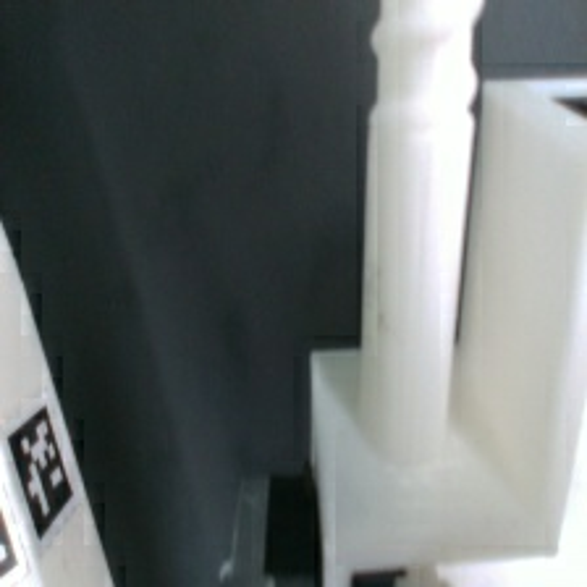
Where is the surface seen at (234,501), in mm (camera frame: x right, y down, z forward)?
(-23, 44, 153)

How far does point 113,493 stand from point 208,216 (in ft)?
0.221

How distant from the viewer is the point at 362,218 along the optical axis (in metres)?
0.146

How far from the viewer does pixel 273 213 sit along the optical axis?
5.73 inches

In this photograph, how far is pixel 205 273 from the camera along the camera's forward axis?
0.147m

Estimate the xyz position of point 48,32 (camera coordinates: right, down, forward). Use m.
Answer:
(-0.084, -0.049, 0.140)

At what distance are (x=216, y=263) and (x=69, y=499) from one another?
6.8 cm

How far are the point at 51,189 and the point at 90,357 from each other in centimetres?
3.5

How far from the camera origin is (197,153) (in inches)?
5.66

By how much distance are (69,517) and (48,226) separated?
0.187ft

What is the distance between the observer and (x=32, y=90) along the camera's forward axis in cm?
14.2

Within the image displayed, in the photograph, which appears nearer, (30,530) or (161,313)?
(30,530)

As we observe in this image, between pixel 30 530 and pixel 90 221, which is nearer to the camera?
pixel 30 530

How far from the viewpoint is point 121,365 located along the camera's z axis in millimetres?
149

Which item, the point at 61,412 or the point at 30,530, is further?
the point at 61,412

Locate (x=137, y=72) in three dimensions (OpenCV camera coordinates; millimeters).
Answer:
(-55, -42, 142)

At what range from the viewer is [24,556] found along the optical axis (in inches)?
4.82

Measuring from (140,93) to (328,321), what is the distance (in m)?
0.079

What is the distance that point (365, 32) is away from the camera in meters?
0.141

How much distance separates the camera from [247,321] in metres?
0.148
